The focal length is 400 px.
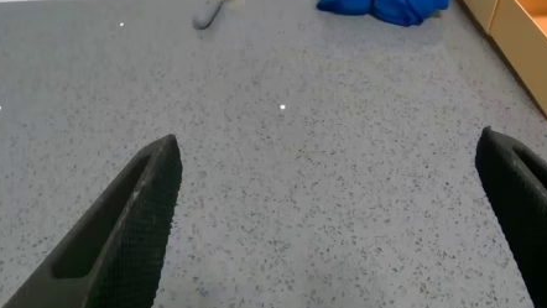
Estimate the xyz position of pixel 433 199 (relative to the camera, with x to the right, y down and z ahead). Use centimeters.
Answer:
(13.1, 3.7, 31.7)

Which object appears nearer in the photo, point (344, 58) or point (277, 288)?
point (277, 288)

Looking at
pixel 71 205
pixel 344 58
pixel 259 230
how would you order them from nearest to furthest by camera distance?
pixel 259 230, pixel 71 205, pixel 344 58

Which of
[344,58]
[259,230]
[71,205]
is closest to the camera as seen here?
[259,230]

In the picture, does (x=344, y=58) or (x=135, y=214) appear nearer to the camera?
(x=135, y=214)

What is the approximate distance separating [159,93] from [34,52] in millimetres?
212

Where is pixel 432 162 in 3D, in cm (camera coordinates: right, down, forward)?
(14.1, 0.8, 34.7)

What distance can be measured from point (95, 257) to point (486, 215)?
0.301 metres

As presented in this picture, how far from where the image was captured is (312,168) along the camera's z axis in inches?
13.87

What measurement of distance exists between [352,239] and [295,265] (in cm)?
4.8

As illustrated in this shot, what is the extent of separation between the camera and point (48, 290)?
7.1 cm

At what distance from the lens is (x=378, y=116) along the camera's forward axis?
395 millimetres

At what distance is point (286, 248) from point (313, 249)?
0.80 inches

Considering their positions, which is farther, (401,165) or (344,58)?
(344,58)

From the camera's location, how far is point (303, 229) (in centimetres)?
30.7

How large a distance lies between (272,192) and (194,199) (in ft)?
0.213

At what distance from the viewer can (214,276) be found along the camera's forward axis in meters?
0.284

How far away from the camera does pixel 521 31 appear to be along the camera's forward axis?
1.346 feet

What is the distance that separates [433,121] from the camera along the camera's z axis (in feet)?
1.262

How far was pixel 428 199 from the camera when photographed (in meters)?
0.317

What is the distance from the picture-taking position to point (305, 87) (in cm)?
44.0

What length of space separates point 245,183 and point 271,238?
0.199 feet

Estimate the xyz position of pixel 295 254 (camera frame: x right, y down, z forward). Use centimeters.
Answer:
(1.6, 7.4, 29.2)
